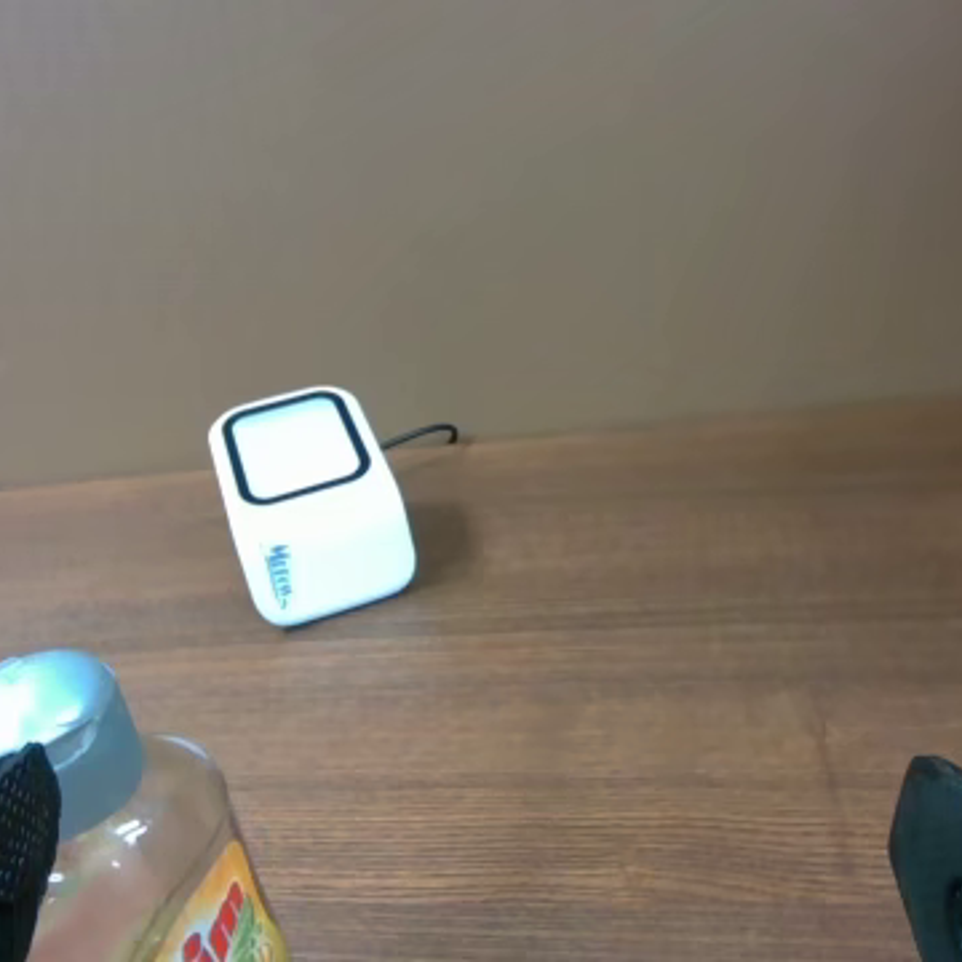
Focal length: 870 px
The displacement from the fingertips to the bottle @ [153, 896] in the end-effector frame is 0.063 metres left, 0.074 metres down and 0.048 metres forward.
The silver cap sits 0.103 metres from the gripper's fingertips.
